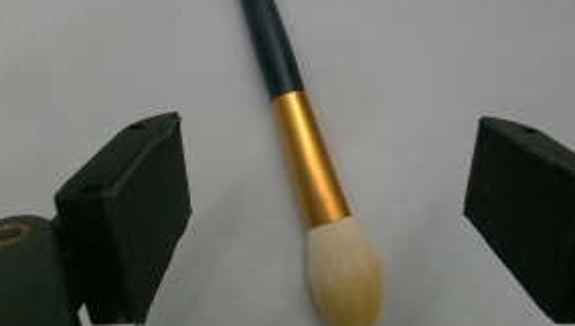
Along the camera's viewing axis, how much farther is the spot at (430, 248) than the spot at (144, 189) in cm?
7.1 centimeters
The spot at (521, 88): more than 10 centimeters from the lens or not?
yes
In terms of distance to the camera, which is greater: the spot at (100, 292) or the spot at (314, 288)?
the spot at (314, 288)
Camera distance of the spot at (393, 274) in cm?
15.4 centimeters
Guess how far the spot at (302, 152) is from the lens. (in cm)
14.8 centimeters
